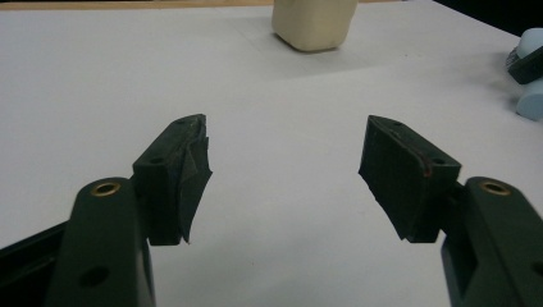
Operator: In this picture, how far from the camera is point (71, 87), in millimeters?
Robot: It's roughly 233 millimeters from the lens.
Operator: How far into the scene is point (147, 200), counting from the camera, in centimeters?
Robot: Estimated at 7.9 centimeters.
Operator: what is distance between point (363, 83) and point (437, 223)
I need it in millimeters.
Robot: Best guess: 256 millimeters.
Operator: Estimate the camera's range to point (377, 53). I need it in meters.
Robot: The depth is 0.381 meters.
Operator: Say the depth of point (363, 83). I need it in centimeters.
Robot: Point (363, 83) sits about 31.0 centimeters away.
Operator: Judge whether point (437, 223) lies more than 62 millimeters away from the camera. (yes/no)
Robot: Yes.
